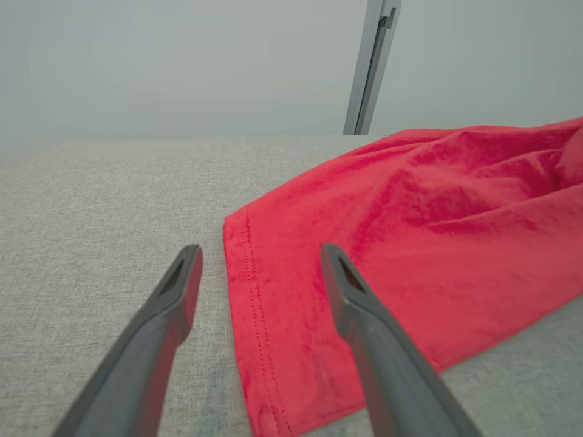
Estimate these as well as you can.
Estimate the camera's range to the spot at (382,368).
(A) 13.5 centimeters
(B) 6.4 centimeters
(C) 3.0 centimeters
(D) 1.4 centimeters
B
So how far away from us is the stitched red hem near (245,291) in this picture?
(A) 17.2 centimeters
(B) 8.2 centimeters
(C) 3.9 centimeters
A
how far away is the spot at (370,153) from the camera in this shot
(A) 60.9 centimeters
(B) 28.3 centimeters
B
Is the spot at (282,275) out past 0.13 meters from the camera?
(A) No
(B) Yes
B
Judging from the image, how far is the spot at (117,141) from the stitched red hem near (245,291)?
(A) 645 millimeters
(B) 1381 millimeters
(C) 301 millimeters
C
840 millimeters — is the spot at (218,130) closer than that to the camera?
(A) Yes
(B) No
A
